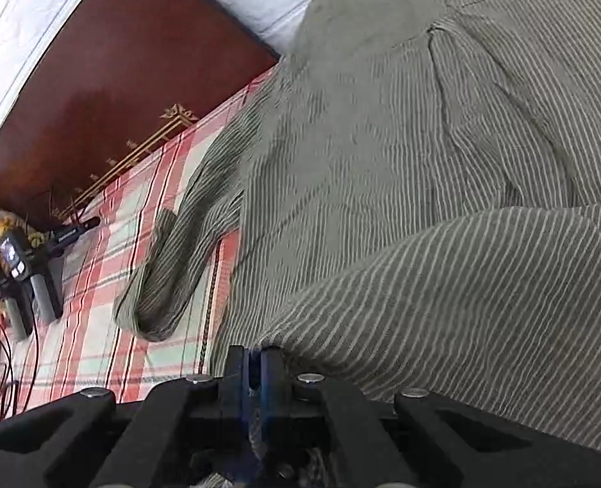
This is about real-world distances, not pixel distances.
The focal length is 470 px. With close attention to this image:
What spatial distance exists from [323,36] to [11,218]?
0.805 meters

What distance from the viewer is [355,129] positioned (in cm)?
39.6

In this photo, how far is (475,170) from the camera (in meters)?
0.294

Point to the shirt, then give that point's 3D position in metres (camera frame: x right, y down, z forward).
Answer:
[534, 148], at (0.145, -0.059, 0.268)

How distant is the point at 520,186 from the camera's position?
265 millimetres

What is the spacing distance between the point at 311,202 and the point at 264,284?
0.078 m

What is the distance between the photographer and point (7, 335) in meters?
0.965

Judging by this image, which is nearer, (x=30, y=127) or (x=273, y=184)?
(x=273, y=184)

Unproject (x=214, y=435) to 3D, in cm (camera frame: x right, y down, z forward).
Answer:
(-1.6, 3.7, 8.8)

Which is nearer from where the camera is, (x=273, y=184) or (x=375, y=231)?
(x=375, y=231)

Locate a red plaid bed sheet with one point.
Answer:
[117,333]

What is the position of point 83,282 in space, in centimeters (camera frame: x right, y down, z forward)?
(-35.3, 6.3, 73.1)

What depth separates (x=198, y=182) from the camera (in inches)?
19.58

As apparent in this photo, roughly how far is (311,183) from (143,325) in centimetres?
23.0

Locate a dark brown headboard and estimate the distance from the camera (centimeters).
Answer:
(130,84), 61.7 centimeters

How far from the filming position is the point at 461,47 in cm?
34.0

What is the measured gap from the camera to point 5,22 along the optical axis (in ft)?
1.795

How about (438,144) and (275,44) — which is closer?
(438,144)

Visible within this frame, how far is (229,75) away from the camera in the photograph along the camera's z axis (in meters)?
0.587

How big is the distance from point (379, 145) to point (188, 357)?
260 millimetres
